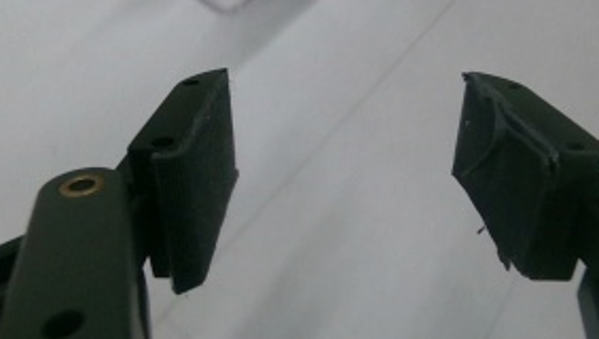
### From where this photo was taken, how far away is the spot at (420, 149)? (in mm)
I'd say 201 millimetres.

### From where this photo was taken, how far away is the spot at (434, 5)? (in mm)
I'd say 250 millimetres.

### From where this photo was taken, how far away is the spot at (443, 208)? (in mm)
I'd say 188 millimetres.

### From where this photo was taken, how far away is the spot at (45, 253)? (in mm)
I'd say 65 millimetres.

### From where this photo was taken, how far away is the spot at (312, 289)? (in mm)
I'd say 167 millimetres.

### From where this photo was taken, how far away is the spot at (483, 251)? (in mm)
I'd say 180 millimetres.

